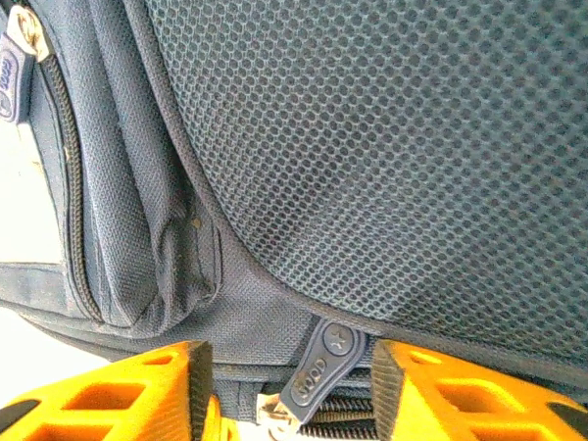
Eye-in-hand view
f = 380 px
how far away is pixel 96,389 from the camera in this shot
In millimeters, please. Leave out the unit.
70
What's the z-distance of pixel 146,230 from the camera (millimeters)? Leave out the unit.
104
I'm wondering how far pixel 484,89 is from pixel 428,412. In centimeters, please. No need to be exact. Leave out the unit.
5
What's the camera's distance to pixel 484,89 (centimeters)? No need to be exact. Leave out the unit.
6
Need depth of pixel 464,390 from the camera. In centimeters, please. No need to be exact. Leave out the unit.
7
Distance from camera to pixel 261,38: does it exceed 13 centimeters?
No.
